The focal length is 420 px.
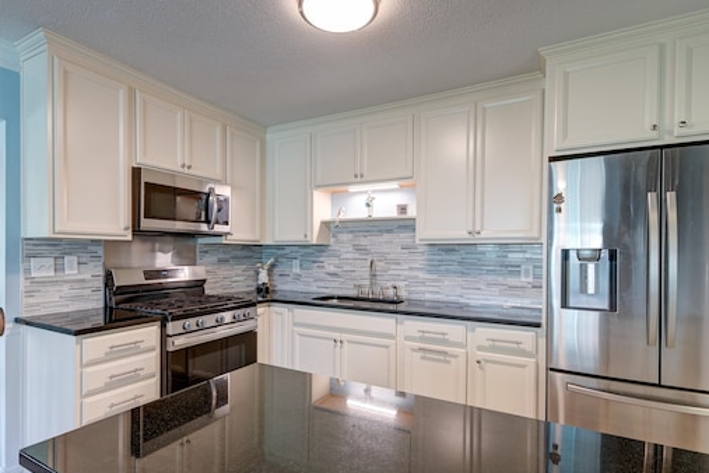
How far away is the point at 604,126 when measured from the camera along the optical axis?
219cm

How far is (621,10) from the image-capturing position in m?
1.99

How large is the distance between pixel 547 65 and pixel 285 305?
2358 millimetres

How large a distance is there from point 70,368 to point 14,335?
52cm

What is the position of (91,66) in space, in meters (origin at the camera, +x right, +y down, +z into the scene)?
(-1.48, -0.96, 2.30)

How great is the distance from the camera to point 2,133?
2.24 m

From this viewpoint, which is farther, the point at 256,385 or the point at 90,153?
the point at 90,153

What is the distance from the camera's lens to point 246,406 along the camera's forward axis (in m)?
1.07

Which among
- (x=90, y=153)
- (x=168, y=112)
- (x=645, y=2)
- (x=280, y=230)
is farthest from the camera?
(x=280, y=230)

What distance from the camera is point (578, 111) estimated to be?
2.26 meters

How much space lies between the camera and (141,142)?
2.59 meters

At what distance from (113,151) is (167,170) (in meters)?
0.39

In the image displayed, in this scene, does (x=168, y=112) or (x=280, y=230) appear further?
(x=280, y=230)

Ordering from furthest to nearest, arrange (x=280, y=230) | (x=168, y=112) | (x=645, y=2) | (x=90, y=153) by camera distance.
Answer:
(x=280, y=230), (x=168, y=112), (x=90, y=153), (x=645, y=2)

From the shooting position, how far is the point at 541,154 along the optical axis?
2.63 metres

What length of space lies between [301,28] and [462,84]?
123cm

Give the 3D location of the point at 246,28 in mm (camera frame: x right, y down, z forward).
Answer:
(-535, -1023, 2047)

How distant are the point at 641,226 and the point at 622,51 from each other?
0.90 metres

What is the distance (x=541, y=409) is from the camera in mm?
2337

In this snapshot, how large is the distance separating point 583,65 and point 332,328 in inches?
87.9

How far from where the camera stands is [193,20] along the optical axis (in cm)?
197

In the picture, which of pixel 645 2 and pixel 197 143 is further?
pixel 197 143

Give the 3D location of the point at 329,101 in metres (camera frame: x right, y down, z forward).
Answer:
(-0.19, -0.99, 3.07)
